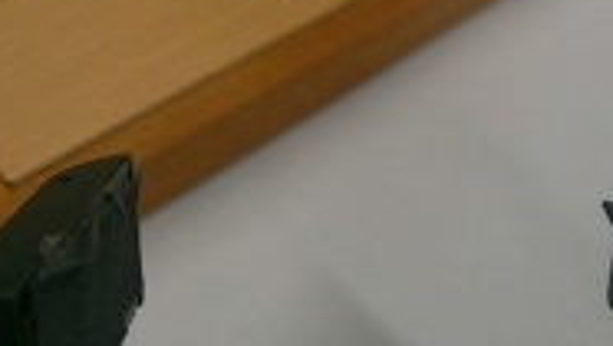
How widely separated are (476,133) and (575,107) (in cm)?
2.9

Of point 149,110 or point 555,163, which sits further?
point 555,163

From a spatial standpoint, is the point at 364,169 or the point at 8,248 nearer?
the point at 8,248

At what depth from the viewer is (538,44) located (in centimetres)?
19.4

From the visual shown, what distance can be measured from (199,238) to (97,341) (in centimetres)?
7.6

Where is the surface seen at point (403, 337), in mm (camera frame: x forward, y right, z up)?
(144, 20, -33)

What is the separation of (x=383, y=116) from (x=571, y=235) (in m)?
0.05

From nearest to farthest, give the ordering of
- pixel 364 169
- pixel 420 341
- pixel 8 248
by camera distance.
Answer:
pixel 8 248 → pixel 420 341 → pixel 364 169

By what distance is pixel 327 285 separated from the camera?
5.90 inches

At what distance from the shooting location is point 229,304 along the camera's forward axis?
14.6 cm

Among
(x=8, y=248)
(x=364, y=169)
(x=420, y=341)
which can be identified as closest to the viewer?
(x=8, y=248)

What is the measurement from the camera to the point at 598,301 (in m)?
0.15

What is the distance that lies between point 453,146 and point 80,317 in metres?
0.12

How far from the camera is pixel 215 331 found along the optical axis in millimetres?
143

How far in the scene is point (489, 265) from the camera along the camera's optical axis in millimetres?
155

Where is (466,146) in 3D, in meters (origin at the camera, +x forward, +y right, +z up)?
(0.172, 0.039, 0.006)

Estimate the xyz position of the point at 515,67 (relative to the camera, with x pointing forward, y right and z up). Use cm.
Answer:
(18.8, 5.5, 2.8)

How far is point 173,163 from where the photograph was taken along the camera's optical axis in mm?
148

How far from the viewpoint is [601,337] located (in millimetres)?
147

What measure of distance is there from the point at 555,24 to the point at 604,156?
4.5cm

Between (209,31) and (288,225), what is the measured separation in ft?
0.15

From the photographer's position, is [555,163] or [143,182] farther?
[555,163]

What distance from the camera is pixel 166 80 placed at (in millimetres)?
150
